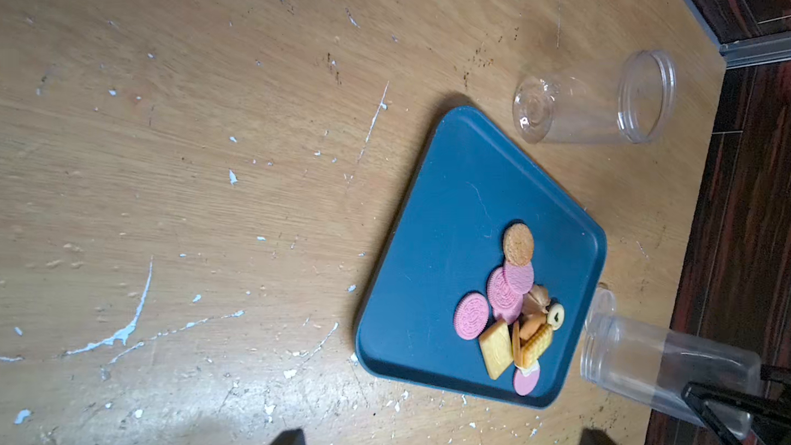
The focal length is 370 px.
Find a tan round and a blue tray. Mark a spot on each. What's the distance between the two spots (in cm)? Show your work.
Tan round: pixel (518, 245), depth ≈ 37.6 cm
Blue tray: pixel (479, 188), depth ≈ 34.2 cm
Difference across the image ≈ 6.7 cm
Depth difference = 37.6 - 34.2 = 3.4 cm
Total distance = √(difference across the image² + depth difference²) = √(6.7² + 3.4²) = 7.5 cm
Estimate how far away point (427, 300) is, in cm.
32.4
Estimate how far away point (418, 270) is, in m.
0.313
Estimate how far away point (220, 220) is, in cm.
22.1
